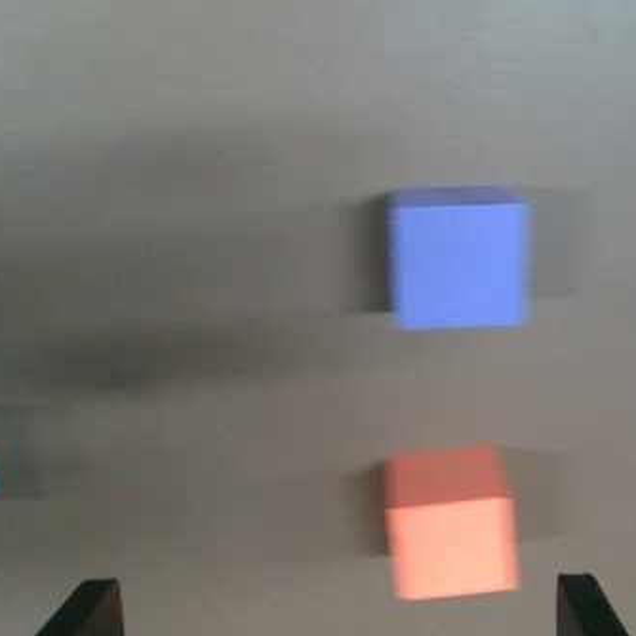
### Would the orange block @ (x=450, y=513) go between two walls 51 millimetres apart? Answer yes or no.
no

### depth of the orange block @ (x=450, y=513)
about 392 millimetres

